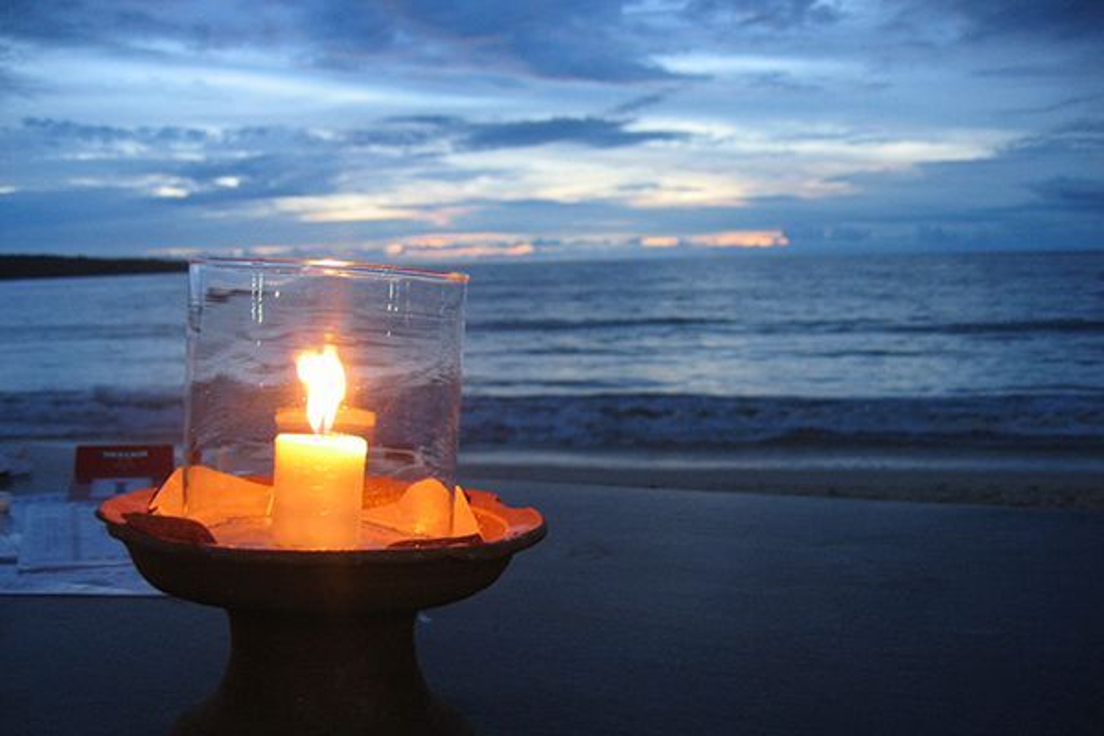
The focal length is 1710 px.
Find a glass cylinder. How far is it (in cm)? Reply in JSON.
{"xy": [319, 398], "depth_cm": 88.5}
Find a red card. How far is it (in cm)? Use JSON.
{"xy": [120, 470], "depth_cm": 168.5}
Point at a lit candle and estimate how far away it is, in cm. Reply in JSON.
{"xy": [319, 468], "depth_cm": 84.4}
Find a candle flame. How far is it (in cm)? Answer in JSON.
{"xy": [321, 385], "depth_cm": 89.3}
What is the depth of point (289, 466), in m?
0.85
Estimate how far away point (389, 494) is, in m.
0.95
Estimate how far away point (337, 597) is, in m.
0.79
